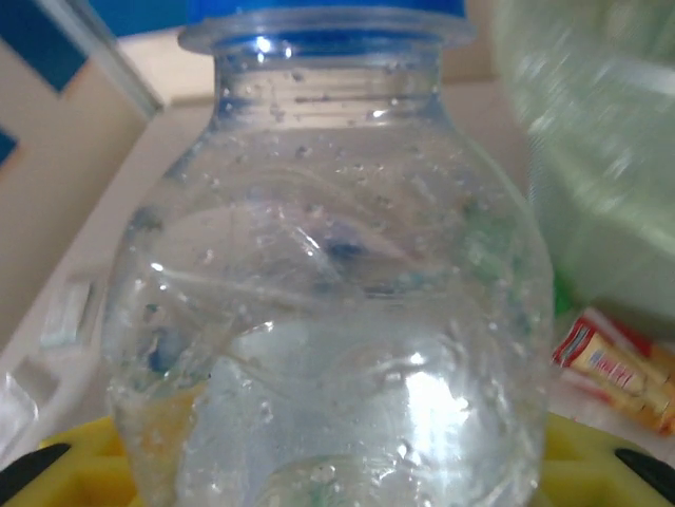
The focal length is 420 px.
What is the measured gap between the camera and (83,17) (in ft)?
2.320

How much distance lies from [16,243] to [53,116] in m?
0.223

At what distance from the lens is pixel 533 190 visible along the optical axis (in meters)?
0.370

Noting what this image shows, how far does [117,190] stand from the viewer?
731 millimetres

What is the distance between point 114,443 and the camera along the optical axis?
63 mm

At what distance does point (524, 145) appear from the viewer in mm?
503

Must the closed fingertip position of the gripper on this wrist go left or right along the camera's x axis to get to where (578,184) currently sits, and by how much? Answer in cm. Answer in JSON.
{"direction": "right", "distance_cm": 13.8}

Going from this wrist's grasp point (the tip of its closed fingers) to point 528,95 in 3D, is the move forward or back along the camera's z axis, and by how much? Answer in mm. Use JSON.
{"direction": "forward", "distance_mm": 132}

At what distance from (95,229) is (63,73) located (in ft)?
0.921

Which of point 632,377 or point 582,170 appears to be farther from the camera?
point 632,377

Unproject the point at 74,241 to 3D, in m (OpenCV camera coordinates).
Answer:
(-0.442, -0.021, 0.695)

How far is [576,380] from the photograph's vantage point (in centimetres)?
32.3

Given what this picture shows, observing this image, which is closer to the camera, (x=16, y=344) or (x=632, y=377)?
(x=632, y=377)

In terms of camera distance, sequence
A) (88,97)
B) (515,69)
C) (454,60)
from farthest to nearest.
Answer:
(88,97)
(454,60)
(515,69)

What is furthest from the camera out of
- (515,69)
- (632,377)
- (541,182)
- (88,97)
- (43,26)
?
(88,97)

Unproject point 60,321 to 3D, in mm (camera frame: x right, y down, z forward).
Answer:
(-397, 98, 593)

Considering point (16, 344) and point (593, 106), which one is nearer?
point (593, 106)

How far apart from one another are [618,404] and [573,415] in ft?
0.129

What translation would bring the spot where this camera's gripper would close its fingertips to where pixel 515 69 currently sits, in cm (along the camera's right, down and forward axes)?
(9.6, -13.3, 12.9)

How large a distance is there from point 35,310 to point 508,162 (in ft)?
2.337

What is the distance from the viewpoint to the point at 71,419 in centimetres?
50.4

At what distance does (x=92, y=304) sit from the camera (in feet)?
1.959

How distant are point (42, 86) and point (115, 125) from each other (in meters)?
0.139

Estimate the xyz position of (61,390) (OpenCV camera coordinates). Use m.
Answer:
(-0.356, 0.178, 0.534)

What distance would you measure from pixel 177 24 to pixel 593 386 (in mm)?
761

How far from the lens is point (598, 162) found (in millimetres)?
212

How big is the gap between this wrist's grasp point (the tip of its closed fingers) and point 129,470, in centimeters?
4.7
